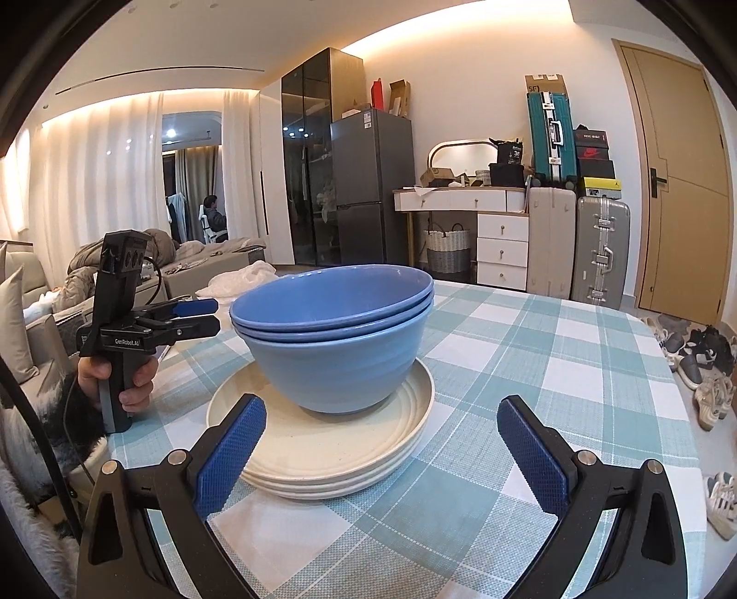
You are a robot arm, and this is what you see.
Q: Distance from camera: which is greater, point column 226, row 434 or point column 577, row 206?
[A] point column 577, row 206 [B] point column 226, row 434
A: [A] point column 577, row 206
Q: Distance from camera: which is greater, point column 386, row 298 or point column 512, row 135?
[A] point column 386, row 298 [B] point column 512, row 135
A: [B] point column 512, row 135
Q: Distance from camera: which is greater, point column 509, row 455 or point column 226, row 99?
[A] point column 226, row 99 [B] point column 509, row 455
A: [A] point column 226, row 99
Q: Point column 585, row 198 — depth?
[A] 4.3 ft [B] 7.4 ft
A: [A] 4.3 ft
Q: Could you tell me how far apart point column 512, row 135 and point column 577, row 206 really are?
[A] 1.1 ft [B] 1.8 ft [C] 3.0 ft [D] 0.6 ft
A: [C] 3.0 ft
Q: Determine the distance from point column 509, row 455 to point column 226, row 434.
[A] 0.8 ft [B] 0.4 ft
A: [A] 0.8 ft
